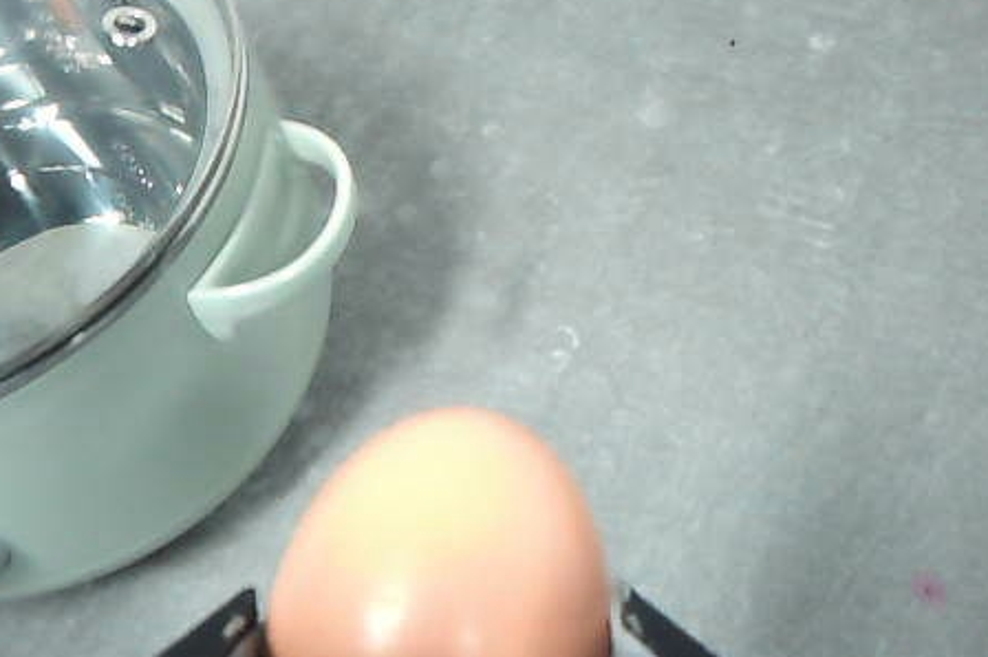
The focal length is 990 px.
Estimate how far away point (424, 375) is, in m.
0.412
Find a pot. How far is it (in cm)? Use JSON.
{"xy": [31, 237], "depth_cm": 43.6}
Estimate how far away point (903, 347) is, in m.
0.389
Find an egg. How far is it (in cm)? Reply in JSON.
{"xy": [439, 647], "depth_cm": 10.4}
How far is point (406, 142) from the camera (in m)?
0.473
